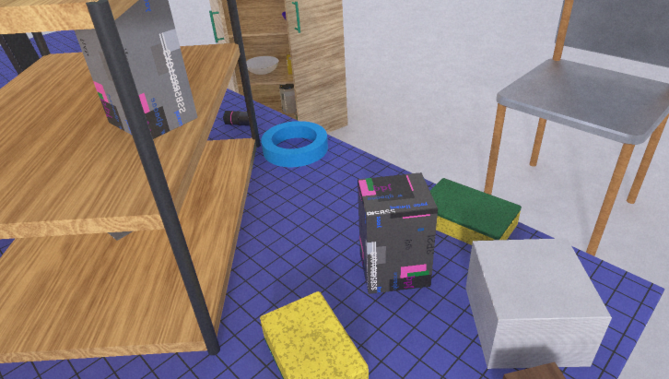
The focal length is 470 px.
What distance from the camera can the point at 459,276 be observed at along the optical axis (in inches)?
21.77

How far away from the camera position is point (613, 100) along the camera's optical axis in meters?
1.41

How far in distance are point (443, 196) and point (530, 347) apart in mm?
235

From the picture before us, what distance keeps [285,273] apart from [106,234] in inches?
9.82

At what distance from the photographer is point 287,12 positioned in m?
1.84

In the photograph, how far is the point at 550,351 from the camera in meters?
0.44

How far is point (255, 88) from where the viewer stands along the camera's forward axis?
2467mm

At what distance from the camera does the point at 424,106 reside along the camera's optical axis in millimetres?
2438

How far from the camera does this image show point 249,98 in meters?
0.76

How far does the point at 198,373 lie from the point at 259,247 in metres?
0.18

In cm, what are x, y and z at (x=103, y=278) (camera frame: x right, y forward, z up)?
(-27.2, 56.1, -10.5)

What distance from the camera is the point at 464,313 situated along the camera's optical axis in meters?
0.51

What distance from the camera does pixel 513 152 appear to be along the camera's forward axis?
2043 mm

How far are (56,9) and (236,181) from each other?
0.43m

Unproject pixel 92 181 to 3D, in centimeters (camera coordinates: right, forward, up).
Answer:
(-21.8, 42.8, 0.8)

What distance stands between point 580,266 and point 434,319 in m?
0.15

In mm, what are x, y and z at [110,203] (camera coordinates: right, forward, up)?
(-189, 400, -12)
